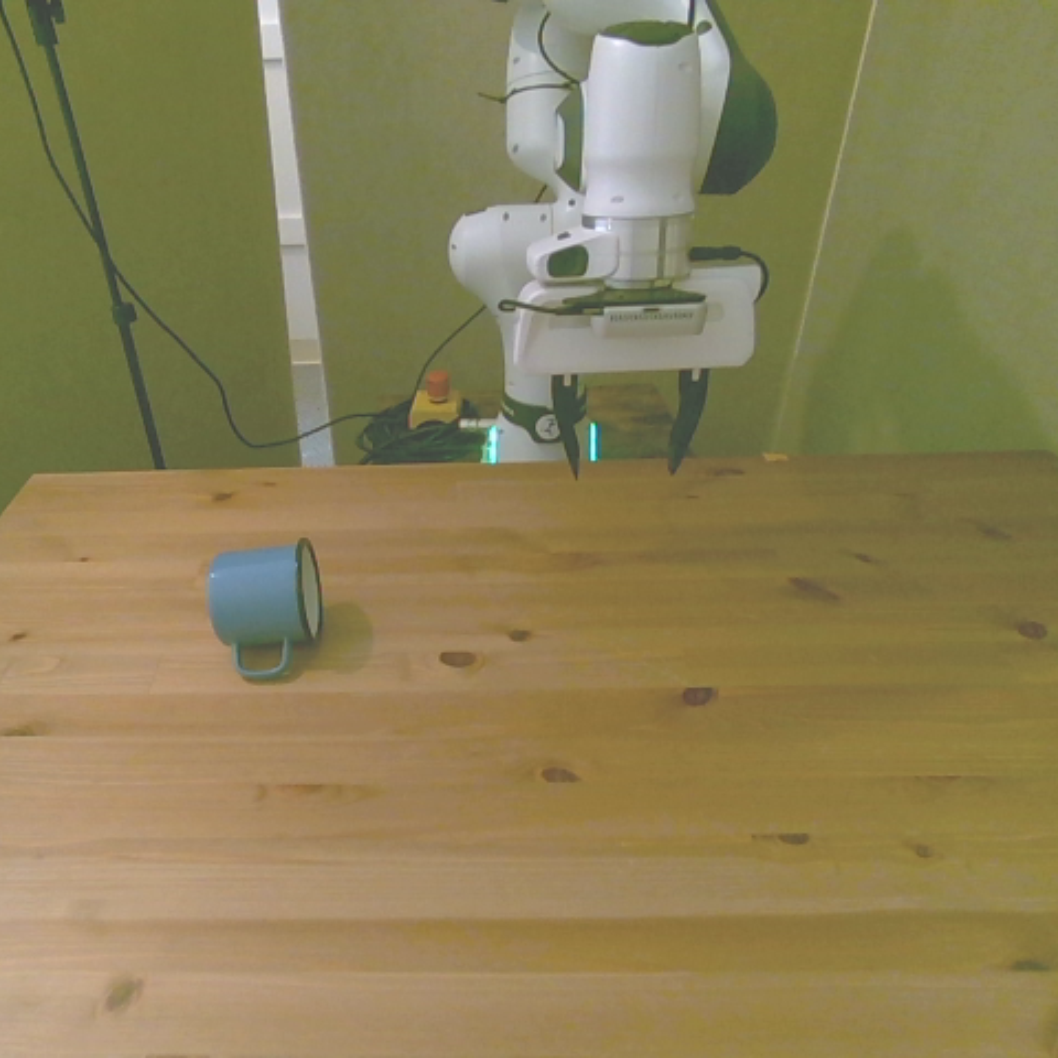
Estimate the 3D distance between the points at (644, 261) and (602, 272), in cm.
3.2
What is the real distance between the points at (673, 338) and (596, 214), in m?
0.120
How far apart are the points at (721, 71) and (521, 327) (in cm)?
26.6
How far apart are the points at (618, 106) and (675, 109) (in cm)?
4.0
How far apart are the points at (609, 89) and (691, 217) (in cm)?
11.1
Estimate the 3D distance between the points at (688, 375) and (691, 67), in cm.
23.1
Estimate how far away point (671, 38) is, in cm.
60.5
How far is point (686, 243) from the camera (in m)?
0.664
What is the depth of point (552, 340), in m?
0.712
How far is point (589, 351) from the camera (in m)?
0.715
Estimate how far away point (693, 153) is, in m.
0.636
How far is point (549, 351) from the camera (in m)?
0.716
